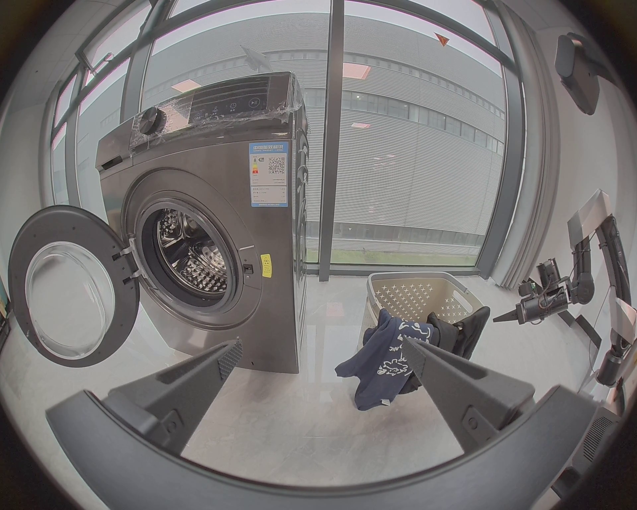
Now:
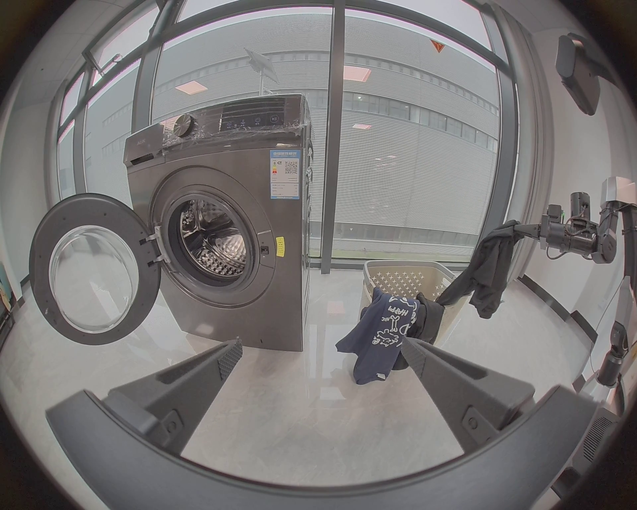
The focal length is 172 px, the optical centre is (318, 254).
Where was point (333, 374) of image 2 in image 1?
[332, 397]
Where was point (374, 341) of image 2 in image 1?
[380, 371]
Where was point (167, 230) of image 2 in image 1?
[141, 242]
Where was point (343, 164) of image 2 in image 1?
[341, 163]
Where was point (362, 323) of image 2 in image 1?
[366, 350]
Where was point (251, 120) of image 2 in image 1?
[225, 106]
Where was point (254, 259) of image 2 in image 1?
[236, 279]
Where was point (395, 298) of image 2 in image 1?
[406, 324]
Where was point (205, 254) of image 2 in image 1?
[191, 264]
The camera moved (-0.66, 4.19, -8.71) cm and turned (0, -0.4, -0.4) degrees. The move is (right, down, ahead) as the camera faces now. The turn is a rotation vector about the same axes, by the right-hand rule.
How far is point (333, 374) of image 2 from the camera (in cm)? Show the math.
In image 1: (332, 397)
Lens distortion: too large to triangulate
Estimated depth ≈ 57.0 cm
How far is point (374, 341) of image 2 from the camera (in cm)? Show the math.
In image 1: (380, 371)
Lens distortion: too large to triangulate
Estimated depth ≈ 45.2 cm
